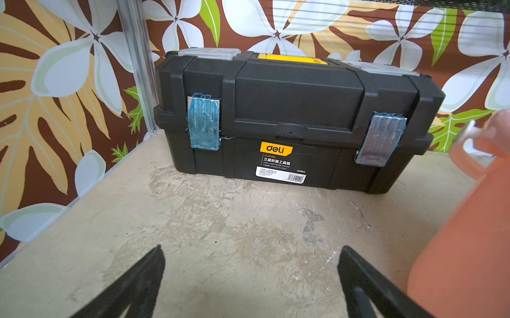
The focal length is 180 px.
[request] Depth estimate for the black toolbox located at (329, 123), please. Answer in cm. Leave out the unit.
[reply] 25.2
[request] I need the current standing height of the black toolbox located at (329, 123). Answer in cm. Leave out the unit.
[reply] 18.3
